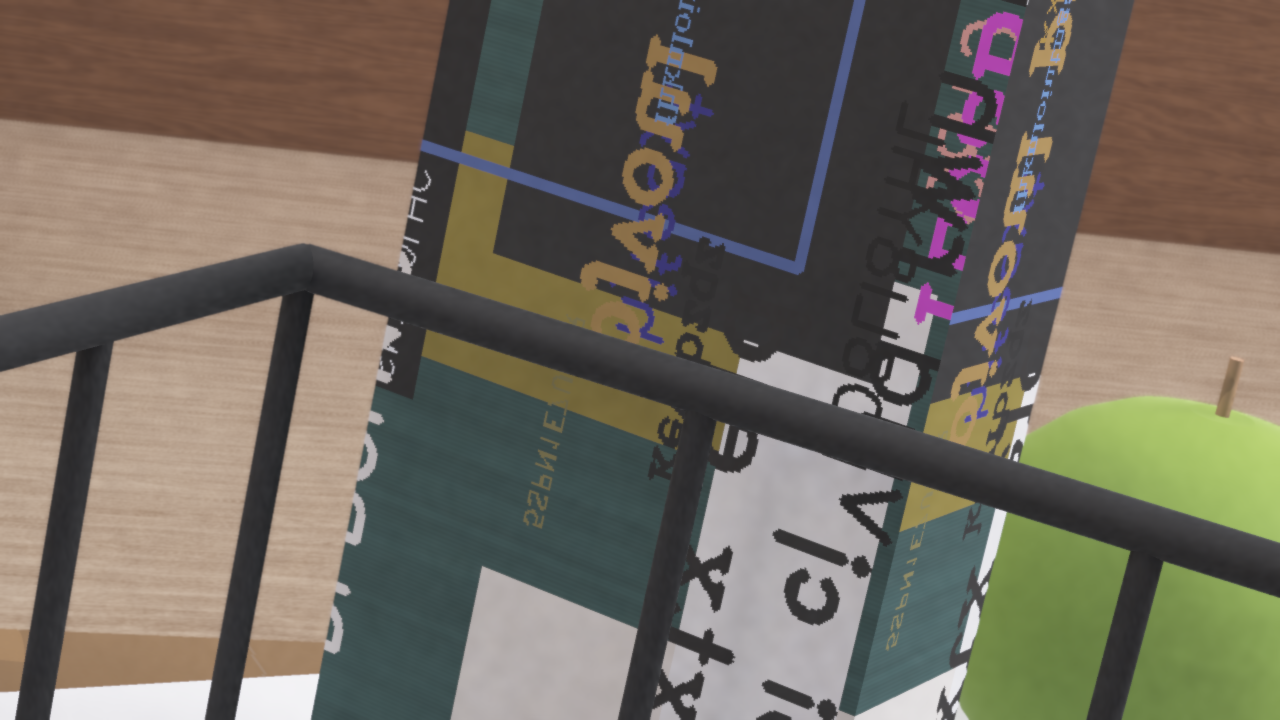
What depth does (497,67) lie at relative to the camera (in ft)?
1.367

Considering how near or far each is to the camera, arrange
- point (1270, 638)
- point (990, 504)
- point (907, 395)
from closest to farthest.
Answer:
1. point (990, 504)
2. point (907, 395)
3. point (1270, 638)

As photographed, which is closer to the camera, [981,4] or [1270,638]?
[981,4]

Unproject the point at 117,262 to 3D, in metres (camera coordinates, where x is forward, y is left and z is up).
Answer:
(3.334, 0.583, 0.109)

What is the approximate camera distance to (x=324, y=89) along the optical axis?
411.5 cm

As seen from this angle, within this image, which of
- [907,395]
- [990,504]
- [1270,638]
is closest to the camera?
[990,504]

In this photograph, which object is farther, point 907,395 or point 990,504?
point 907,395

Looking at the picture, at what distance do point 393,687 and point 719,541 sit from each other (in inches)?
2.39

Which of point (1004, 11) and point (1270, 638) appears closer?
point (1004, 11)

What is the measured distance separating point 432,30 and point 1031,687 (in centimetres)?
371.9

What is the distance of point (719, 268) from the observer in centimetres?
40.2

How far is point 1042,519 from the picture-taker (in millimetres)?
364

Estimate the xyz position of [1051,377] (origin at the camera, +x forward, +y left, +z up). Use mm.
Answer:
(3746, -516, -22)

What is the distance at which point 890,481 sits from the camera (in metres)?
0.393

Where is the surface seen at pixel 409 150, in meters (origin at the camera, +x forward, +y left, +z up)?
(4.201, 0.324, 0.295)

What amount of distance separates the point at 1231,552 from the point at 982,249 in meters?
0.056

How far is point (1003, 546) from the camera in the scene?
49.9cm

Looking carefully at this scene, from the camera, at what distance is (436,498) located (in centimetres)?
43.0

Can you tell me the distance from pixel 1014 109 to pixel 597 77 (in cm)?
6.0

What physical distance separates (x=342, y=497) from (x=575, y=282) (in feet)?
7.540

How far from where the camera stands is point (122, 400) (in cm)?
283.8

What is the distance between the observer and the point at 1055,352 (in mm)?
3890

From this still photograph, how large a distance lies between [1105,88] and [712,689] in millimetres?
98
